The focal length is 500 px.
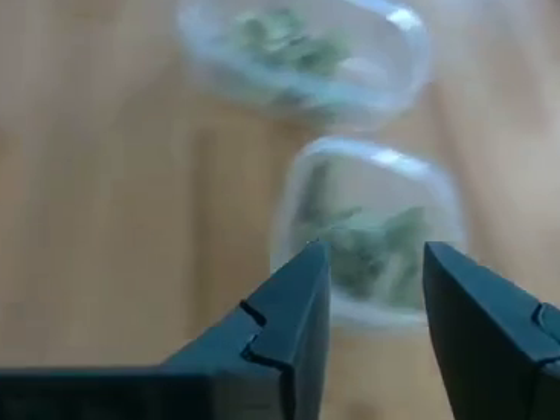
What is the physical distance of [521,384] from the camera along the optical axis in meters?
0.06

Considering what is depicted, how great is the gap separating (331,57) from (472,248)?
0.491 feet

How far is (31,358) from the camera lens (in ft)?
0.72

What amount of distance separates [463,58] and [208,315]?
0.28 m

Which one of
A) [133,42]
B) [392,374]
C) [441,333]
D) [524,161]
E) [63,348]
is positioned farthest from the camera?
[524,161]

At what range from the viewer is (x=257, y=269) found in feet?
0.84

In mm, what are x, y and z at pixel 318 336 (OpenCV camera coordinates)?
(6, 20, 81)

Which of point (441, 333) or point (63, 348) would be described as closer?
point (441, 333)

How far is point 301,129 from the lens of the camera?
30.9 cm

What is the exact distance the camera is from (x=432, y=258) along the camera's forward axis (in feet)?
0.33

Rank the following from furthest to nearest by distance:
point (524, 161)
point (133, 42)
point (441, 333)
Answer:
point (524, 161), point (133, 42), point (441, 333)

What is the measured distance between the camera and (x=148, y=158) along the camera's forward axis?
27.6 cm

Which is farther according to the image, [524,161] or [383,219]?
[524,161]

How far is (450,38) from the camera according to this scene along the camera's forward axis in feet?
1.28

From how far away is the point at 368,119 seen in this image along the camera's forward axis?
301mm

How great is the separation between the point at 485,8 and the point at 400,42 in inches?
6.39

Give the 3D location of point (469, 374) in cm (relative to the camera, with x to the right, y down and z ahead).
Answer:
(3.2, 2.7, 8.1)

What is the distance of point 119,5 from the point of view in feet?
1.07

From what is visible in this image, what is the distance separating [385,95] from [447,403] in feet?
0.55

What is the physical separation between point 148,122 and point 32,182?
66 mm

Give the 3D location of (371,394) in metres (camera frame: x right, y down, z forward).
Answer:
(0.044, 0.087, 0.236)

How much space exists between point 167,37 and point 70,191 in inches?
4.88

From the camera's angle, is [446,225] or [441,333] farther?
[446,225]
